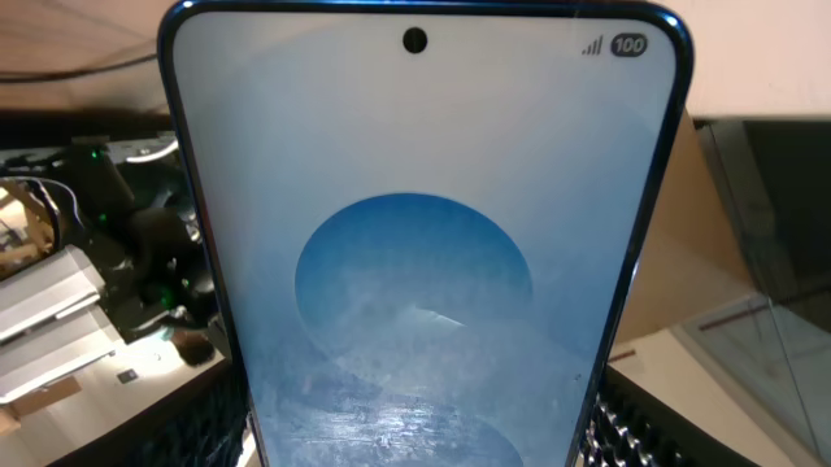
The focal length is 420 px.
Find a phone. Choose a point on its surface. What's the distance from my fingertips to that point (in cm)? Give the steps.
Where the fingertips would meet: at (414, 383), depth ≈ 9.5 cm
Phone: at (425, 140), depth ≈ 7.0 cm
Ahead = object depth − fingertip depth = 7.0 − 9.5 = -2.5 cm
Right of the fingertips ≈ 0.2 cm
Down from the fingertips ≈ -4.9 cm
Distance = √(ahead² + right² + down²) = √((-2.5)² + 0.2² + (-4.9)²) = 5.5 cm
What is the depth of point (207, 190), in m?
0.073
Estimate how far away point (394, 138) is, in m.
0.070
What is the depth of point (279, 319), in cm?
8.5
